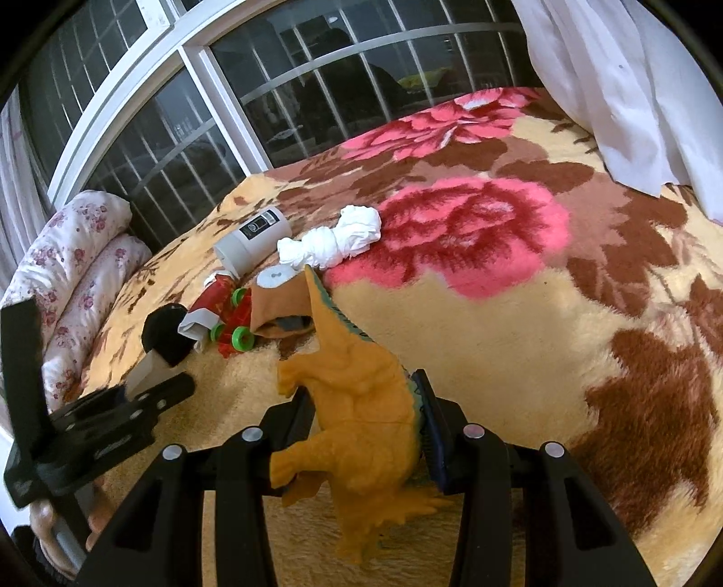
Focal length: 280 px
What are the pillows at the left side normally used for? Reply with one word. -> Sleeping
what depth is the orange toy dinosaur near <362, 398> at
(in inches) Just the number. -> 3.8
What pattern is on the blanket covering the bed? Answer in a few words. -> Large pink flowers with brown leaves
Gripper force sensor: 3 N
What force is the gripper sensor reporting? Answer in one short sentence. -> The gripper force sensor reads 3 N.
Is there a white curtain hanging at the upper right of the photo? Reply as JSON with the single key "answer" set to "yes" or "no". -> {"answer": "yes"}
